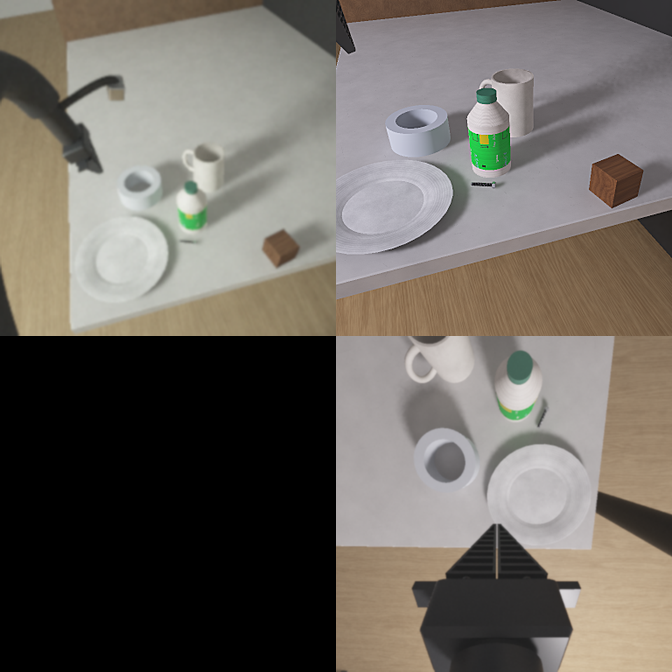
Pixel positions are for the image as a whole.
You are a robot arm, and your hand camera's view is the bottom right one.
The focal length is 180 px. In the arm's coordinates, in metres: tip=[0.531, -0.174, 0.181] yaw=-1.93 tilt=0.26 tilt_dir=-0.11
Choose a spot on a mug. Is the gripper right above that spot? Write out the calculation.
Mug: pixel (442, 357)
Spot straight below the gripper: (503, 493)
Gap right in the image ~ -0.088 m
Gap up in the image ~ 0.207 m
Image right, in the arm's axes = (cos(yaw), sin(yaw)) = (cos(-1.93), sin(-1.93)) = (-0.352, -0.936)
Image up, in the arm's axes = (-sin(yaw), cos(yaw)) = (0.936, -0.352)
Move = gap right * image right + gap up * image up = -0.088 * (-0.352, -0.936) + 0.207 * (0.936, -0.352) = (0.225, 0.010) m
Goal = tip + move = (0.531, -0.174) + (0.225, 0.010) = (0.756, -0.164) m
Distance to move = sqrt(0.225**2 + 0.010**2) = 0.225 m
Lined up (within 0.02 m)? 0.225 >= 0.02, so no
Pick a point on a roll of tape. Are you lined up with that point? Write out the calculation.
Roll of tape: pixel (428, 455)
Spot straight below the gripper: (503, 493)
Gap right in the image ~ -0.141 m
Gap up in the image ~ 0.073 m
Image right, in the arm's axes = (cos(yaw), sin(yaw)) = (cos(-1.93), sin(-1.93)) = (-0.352, -0.936)
Image up, in the arm's axes = (-sin(yaw), cos(yaw)) = (0.936, -0.352)
Move = gap right * image right + gap up * image up = -0.141 * (-0.352, -0.936) + 0.073 * (0.936, -0.352) = (0.118, 0.106) m
Goal = tip + move = (0.531, -0.174) + (0.118, 0.106) = (0.649, -0.068) m
Distance to move = sqrt(0.118**2 + 0.106**2) = 0.159 m
Lined up (within 0.02 m)? 0.159 >= 0.02, so no
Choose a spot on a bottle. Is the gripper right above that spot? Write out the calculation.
Bottle: pixel (517, 386)
Spot straight below the gripper: (503, 493)
Gap right in the image ~ 0.019 m
Gap up in the image ~ 0.156 m
Image right, in the arm's axes = (cos(yaw), sin(yaw)) = (cos(-1.93), sin(-1.93)) = (-0.352, -0.936)
Image up, in the arm's axes = (-sin(yaw), cos(yaw)) = (0.936, -0.352)
Move = gap right * image right + gap up * image up = 0.019 * (-0.352, -0.936) + 0.156 * (0.936, -0.352) = (0.139, -0.073) m
Goal = tip + move = (0.531, -0.174) + (0.139, -0.073) = (0.670, -0.247) m
Distance to move = sqrt(0.139**2 + (-0.073)**2) = 0.157 m
Lined up (within 0.02 m)? 0.157 >= 0.02, so no
